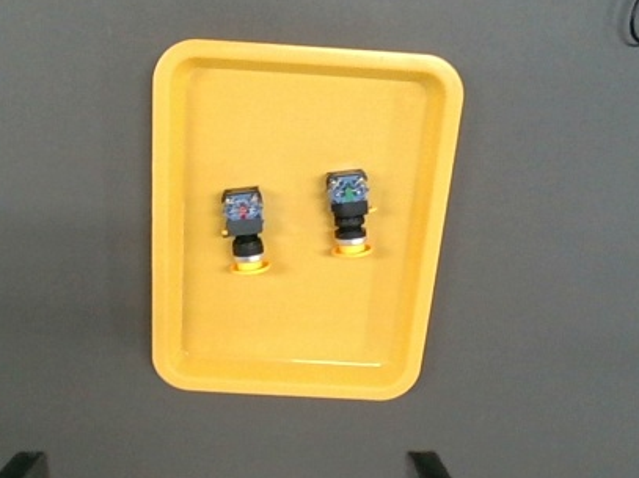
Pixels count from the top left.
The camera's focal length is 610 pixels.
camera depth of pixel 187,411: 63.3 centimeters
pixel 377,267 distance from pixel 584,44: 26.8 centimeters
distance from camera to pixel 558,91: 57.3 centimeters
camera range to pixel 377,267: 60.2 centimeters
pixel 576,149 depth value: 59.0 centimeters
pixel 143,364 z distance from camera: 61.2 centimeters
